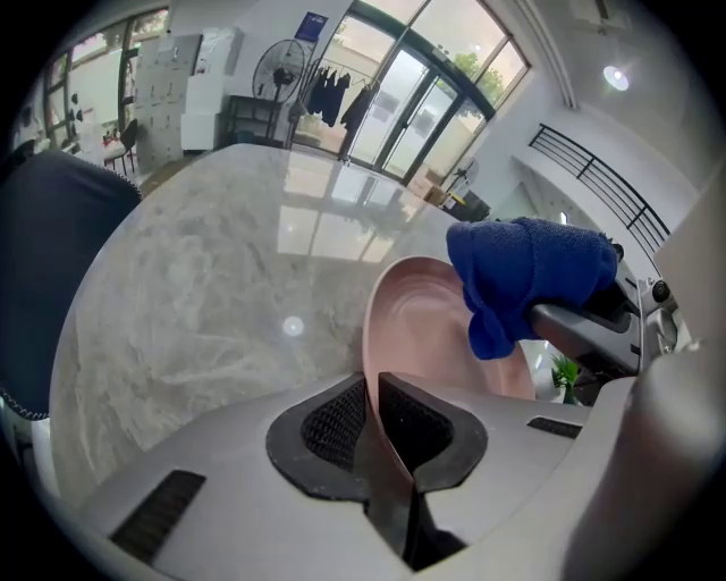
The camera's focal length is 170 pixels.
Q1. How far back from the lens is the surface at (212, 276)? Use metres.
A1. 0.105

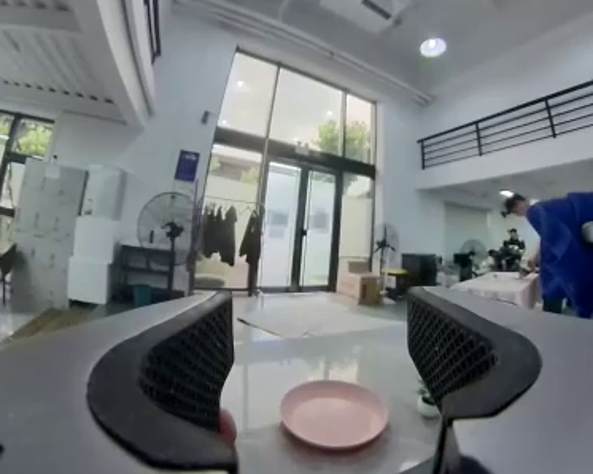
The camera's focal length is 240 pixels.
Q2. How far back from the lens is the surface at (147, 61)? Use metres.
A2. 1.919

